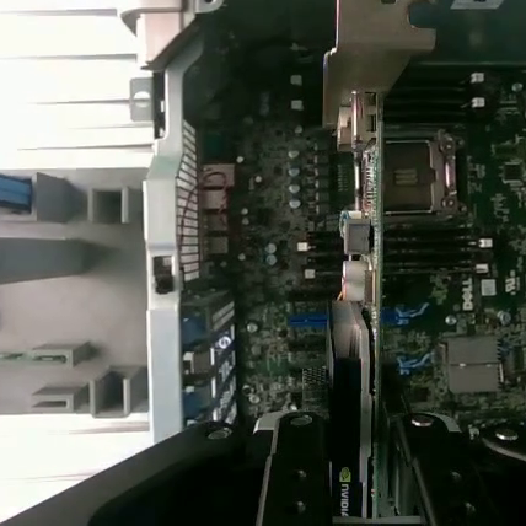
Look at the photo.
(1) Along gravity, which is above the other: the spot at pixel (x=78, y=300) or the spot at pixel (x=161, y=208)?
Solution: the spot at pixel (x=161, y=208)
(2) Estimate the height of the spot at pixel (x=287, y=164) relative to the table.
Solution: 0.6 inches
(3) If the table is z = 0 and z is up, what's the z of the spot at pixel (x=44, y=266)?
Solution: 2.5 inches
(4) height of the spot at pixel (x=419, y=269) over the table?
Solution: 0.7 inches
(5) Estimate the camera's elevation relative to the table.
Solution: 16.4 inches
